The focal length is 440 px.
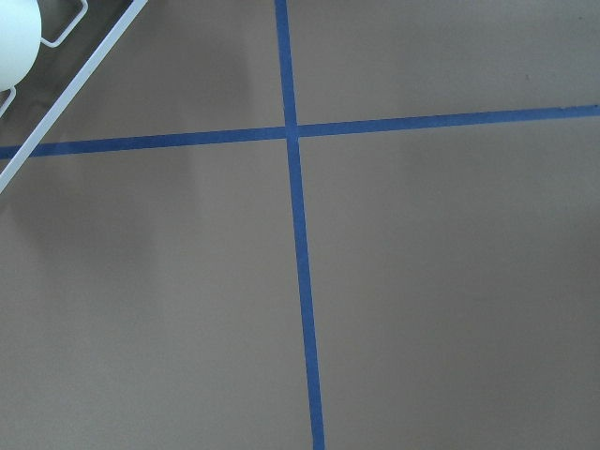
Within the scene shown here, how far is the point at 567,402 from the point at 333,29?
377 millimetres

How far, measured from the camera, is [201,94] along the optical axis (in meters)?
0.355

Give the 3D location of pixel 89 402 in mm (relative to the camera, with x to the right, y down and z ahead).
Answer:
(-169, 140, 349)

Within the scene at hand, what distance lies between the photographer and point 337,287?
1.190 ft

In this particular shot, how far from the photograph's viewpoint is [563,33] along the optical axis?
376 mm

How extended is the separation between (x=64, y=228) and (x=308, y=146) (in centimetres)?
20.7

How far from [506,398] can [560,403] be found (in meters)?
0.049

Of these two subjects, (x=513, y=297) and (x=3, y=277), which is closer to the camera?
(x=3, y=277)

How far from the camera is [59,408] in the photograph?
13.66 inches

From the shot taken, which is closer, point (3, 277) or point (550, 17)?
point (3, 277)

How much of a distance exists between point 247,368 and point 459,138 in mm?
262

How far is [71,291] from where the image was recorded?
34.8cm

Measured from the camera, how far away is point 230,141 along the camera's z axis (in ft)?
1.170

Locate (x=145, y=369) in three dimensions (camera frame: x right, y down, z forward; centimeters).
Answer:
(-12.5, 11.5, 35.2)

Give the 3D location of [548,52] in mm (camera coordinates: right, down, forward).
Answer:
(215, -151, 375)

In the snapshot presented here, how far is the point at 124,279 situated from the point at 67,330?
0.195 feet

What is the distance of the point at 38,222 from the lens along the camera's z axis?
13.62 inches

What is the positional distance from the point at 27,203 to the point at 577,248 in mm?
459

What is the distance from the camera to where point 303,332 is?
36.1cm

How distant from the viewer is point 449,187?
369 mm
